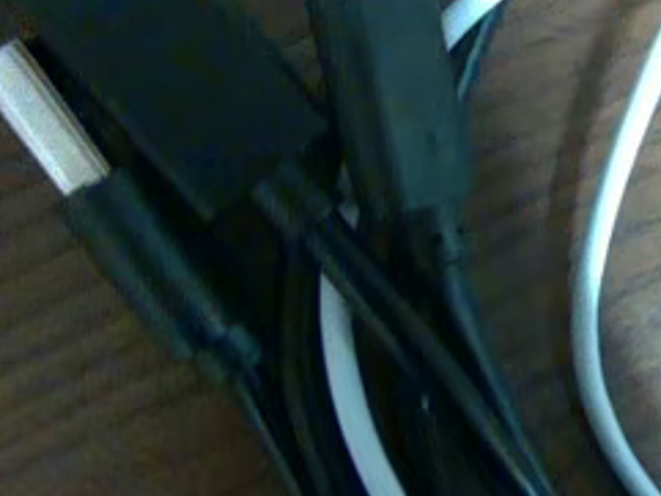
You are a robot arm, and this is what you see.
Report the depth value at the spot at (x=80, y=374). (in centimeters) Number only. Answer: 9.8
depth of the spot at (x=440, y=113)
(in centimeters) Number only. Answer: 8.5
How far away does the spot at (x=656, y=15) sit from the point where this was shot in centimeters? Number only. Answer: 9.9
What's the depth of the spot at (x=544, y=291) in this frame in centimeters? Number only. Answer: 9.8
please estimate depth for the spot at (x=80, y=278)
(in centimeters) Number only. Answer: 9.8
